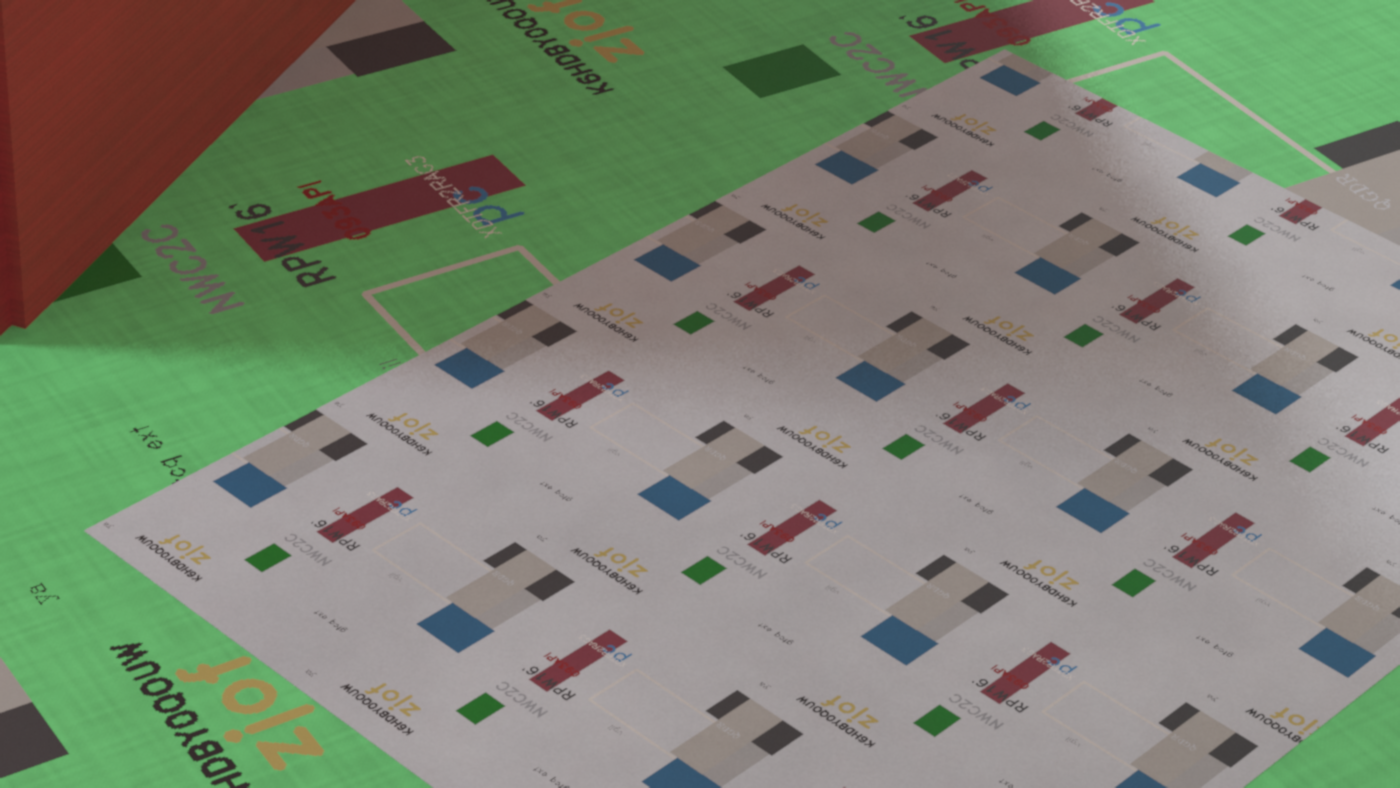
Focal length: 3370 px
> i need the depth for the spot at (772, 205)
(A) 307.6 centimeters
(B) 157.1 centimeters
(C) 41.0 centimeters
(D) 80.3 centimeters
(D) 80.3 centimeters
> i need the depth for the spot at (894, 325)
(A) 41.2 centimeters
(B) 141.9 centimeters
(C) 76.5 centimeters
(C) 76.5 centimeters
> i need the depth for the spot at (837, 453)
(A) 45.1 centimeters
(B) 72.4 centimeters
(B) 72.4 centimeters
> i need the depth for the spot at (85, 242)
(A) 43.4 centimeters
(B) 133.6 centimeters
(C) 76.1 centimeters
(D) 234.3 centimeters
(C) 76.1 centimeters
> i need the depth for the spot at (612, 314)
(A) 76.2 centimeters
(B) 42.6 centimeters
(A) 76.2 centimeters
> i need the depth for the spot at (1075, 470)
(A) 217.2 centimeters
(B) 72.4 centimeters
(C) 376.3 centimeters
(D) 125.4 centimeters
(B) 72.4 centimeters
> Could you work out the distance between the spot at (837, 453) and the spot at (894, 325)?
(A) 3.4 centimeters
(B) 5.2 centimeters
(B) 5.2 centimeters
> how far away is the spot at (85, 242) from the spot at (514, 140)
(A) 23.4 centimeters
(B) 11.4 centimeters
(B) 11.4 centimeters
